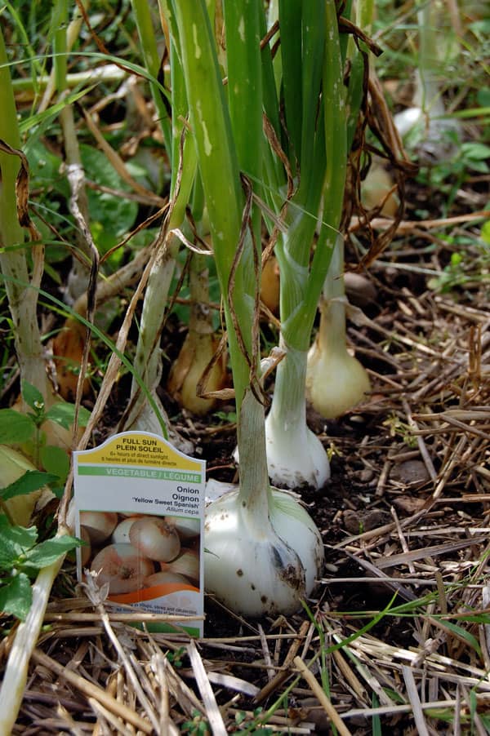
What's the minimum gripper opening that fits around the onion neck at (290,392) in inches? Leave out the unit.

0.8

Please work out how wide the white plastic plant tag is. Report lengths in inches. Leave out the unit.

3.1

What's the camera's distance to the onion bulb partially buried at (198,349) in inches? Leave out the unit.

35.9

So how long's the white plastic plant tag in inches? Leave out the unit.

4.7

